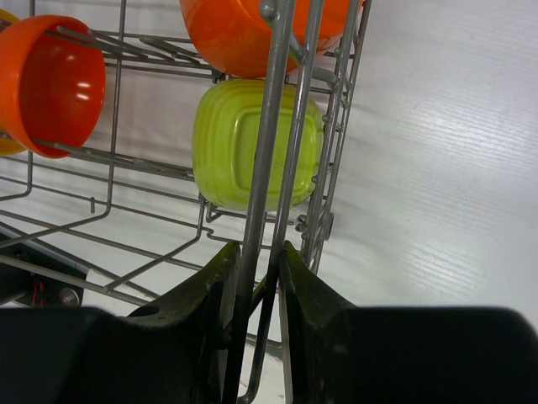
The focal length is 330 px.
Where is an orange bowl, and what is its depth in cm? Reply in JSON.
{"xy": [53, 79], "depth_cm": 28.0}
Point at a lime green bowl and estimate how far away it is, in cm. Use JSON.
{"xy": [229, 114], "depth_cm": 20.5}
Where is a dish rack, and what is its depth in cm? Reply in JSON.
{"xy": [150, 54], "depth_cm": 30.1}
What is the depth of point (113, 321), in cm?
3.8
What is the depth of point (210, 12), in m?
0.181
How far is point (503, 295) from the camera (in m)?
0.294
